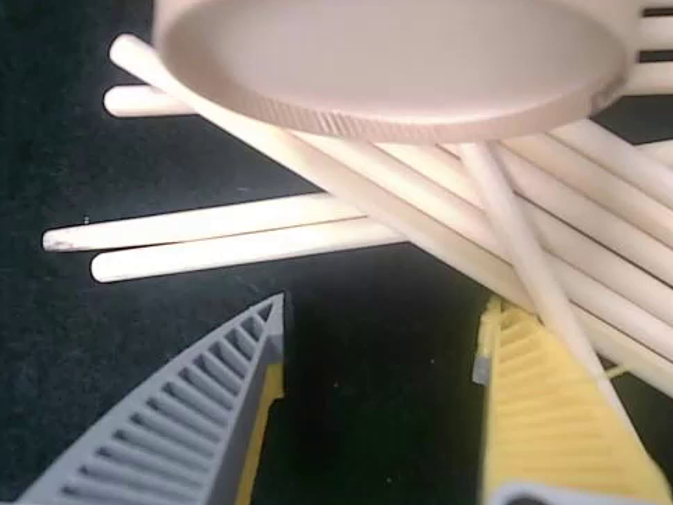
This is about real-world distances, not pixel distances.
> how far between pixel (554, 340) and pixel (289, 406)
roughly 6 cm
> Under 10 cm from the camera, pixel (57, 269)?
No.
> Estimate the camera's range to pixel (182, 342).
It's about 14 cm away.
